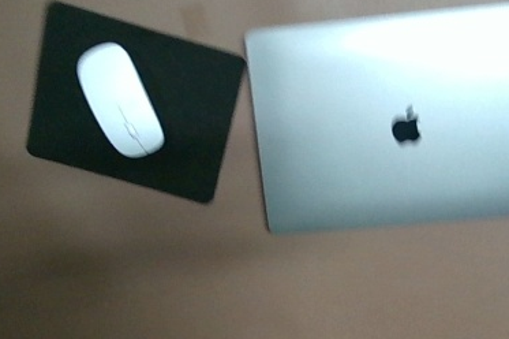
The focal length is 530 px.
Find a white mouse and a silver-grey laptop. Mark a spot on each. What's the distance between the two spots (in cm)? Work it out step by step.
White mouse: pixel (124, 112), depth ≈ 52.7 cm
Silver-grey laptop: pixel (403, 119), depth ≈ 53.4 cm
Gap in the image plane ≈ 27.9 cm
Depth gap = 53.4 - 52.7 = 0.7 cm
Distance = √(gap in the image plane² + depth gap²) = √(27.9² + 0.7²) = 27.9 cm
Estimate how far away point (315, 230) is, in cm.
57.5
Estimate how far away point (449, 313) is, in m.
0.602
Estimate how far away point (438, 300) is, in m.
0.598
